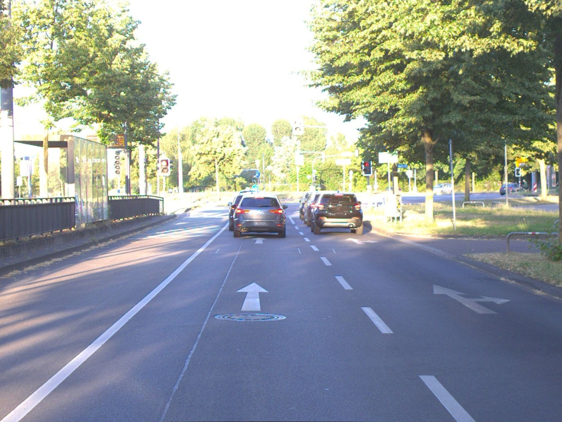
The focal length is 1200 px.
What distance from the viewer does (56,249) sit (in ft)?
92.7

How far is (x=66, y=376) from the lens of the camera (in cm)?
997

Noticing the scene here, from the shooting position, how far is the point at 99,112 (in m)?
42.1

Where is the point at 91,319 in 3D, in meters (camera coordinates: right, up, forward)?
(-2.27, -1.30, 14.40)

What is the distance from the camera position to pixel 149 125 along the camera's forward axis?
5103cm

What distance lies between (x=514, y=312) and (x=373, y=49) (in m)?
26.4

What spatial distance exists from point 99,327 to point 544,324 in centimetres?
523

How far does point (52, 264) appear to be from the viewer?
24889mm

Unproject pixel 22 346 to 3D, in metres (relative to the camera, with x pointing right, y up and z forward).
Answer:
(-2.56, -1.34, 11.91)

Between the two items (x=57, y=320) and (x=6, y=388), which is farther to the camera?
(x=57, y=320)

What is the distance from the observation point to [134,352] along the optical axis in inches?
451

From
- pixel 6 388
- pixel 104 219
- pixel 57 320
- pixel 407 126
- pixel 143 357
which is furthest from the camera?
pixel 407 126

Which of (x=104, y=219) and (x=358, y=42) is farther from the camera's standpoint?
(x=358, y=42)

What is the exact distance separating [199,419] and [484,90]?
113ft

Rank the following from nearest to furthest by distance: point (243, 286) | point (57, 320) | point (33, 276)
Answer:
point (57, 320)
point (243, 286)
point (33, 276)

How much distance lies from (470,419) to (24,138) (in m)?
21.3

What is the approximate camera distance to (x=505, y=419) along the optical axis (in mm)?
8264

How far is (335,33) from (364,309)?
26.1 metres

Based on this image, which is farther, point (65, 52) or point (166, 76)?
point (166, 76)

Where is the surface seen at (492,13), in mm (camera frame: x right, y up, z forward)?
(3532, 3277, 20157)

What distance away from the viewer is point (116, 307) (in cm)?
1596

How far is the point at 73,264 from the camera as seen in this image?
25.0 metres

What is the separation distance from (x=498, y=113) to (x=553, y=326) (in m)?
27.4
